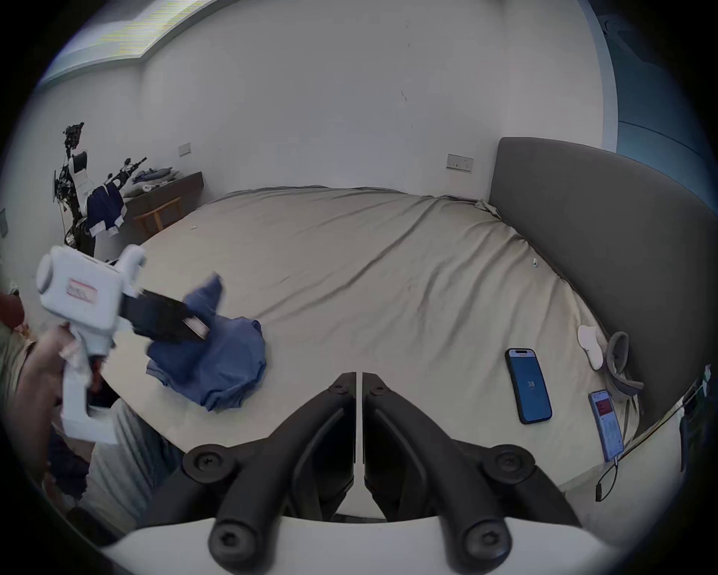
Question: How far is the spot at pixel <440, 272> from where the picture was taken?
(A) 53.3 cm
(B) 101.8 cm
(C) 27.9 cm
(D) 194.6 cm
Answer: (A) 53.3 cm

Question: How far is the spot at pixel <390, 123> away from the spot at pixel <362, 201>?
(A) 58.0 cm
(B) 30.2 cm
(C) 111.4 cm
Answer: (A) 58.0 cm

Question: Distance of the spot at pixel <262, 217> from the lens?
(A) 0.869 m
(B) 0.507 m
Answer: (A) 0.869 m

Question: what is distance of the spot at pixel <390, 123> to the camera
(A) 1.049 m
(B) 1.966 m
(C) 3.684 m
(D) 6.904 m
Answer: (A) 1.049 m

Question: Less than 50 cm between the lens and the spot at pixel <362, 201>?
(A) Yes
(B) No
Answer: (B) No

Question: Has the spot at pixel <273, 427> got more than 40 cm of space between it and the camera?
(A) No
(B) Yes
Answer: (A) No

